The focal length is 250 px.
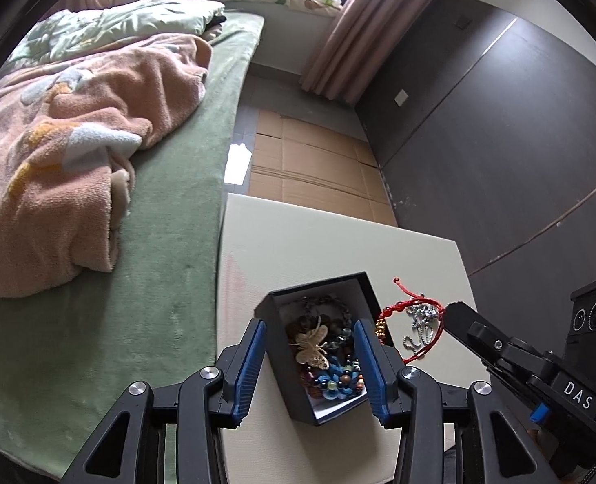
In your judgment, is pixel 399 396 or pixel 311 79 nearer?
pixel 399 396

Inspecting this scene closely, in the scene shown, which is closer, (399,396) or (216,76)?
(399,396)

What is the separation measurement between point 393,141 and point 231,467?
1.386m

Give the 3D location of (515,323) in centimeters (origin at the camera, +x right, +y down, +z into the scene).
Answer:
(64.0, 22.7, 50.2)

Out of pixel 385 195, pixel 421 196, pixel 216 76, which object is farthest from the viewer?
pixel 385 195

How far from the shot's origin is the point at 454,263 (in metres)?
0.404

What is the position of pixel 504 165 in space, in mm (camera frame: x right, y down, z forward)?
(680, -272, 598)

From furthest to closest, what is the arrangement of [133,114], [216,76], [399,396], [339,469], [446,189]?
[446,189] → [216,76] → [133,114] → [339,469] → [399,396]

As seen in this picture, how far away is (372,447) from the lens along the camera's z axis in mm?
195

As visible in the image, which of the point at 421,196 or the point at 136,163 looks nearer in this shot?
the point at 136,163

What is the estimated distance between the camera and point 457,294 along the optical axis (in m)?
0.366

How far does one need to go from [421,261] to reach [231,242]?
11.49 inches

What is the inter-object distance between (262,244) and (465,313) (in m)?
0.214

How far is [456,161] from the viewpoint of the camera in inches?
31.67

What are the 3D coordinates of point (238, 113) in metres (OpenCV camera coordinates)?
(-0.296, -0.643, 1.110)

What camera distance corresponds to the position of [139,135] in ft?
0.784

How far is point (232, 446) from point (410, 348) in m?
0.243

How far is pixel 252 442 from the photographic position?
0.168 meters

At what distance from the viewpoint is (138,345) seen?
0.177 meters

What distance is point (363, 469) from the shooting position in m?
0.177

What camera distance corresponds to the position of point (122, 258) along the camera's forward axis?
0.207 m

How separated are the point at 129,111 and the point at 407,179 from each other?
1.107 metres

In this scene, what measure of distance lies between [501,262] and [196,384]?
847 mm
